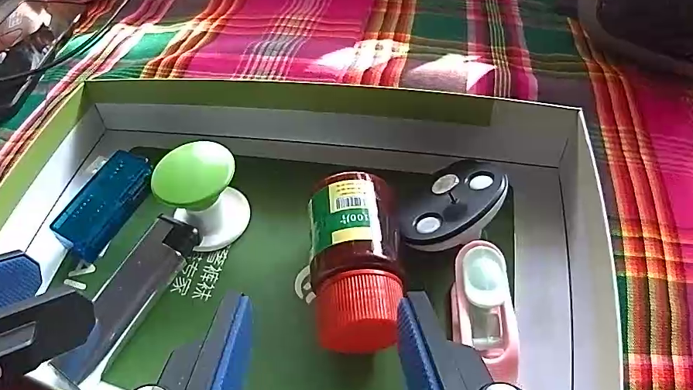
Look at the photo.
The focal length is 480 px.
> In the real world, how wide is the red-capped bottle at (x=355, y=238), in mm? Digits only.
28
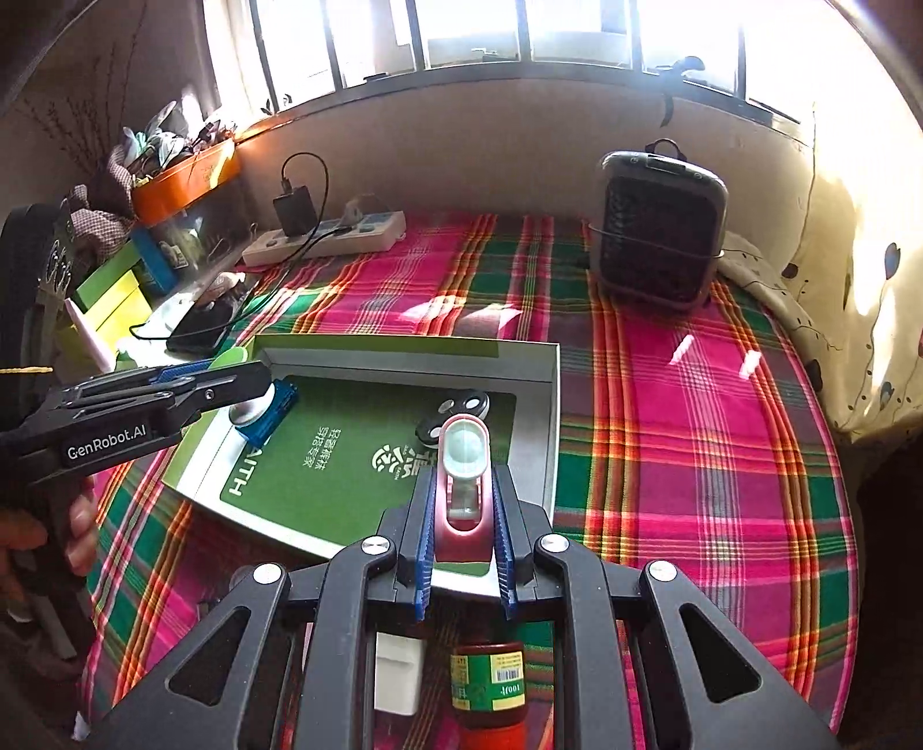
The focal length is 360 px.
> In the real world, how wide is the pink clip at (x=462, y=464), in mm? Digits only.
17
